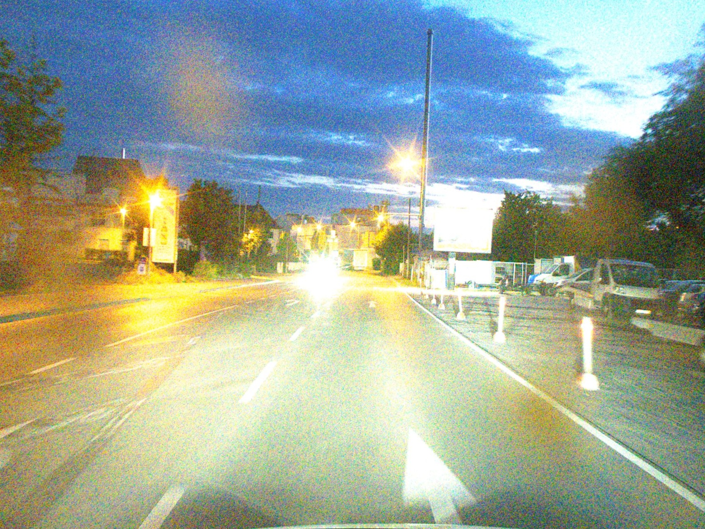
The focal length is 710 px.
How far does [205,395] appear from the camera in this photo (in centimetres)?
810

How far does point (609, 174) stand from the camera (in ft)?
74.5

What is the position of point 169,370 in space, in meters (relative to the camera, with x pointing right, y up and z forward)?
(-2.53, -1.39, 9.83)

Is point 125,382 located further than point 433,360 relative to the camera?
No

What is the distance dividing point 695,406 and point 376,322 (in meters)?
10.6

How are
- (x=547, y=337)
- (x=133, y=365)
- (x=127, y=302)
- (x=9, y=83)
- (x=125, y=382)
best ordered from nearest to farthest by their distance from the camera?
(x=125, y=382), (x=133, y=365), (x=547, y=337), (x=9, y=83), (x=127, y=302)

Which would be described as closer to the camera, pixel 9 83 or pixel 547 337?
pixel 547 337

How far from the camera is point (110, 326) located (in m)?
15.8

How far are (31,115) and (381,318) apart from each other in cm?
1157

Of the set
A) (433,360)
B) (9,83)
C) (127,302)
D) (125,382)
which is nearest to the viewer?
(125,382)

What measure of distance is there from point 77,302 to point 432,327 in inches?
438

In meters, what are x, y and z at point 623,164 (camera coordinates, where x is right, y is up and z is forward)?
(8.40, 2.95, 21.98)

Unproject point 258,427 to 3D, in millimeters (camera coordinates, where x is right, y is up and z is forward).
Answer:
(-870, -1438, 6616)

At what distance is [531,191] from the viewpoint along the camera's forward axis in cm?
7837

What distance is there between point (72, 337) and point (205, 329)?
115 inches

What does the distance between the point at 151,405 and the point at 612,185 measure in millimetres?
18071

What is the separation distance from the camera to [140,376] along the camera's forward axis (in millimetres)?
9351

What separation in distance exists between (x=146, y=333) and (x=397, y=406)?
826 centimetres

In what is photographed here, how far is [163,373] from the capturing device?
9.54 m

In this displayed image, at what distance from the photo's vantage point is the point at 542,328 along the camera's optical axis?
1844 cm

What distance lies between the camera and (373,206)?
62614 mm

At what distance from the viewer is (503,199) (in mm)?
79157

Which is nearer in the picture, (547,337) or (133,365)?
(133,365)
